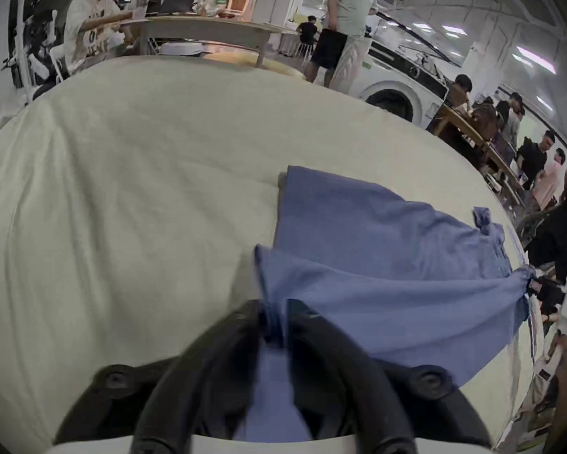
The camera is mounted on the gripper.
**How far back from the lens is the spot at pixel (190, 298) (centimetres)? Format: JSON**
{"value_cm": 13.6}

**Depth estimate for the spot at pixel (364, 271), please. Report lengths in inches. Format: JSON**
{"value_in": 7.5}

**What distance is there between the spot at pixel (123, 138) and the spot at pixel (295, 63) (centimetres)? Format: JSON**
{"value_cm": 495.4}

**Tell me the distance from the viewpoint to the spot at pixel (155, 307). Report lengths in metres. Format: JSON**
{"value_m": 0.123}

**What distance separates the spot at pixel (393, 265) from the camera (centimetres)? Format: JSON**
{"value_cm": 20.7}

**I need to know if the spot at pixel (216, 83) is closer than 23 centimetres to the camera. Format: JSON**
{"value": false}

